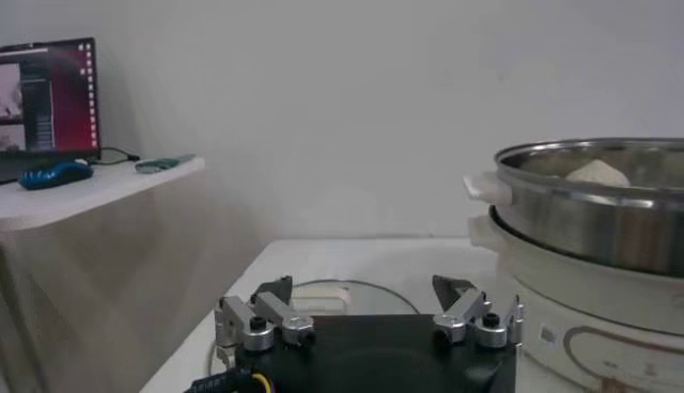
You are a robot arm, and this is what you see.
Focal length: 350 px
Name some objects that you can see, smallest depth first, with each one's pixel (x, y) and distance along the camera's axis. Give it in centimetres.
- stainless steel steamer pot: [639, 226]; 27.8 cm
- white electric cooker: [588, 234]; 30.3 cm
- blue computer mouse: [43, 176]; 48.6 cm
- green object: [155, 166]; 57.7 cm
- laptop: [49, 106]; 73.1 cm

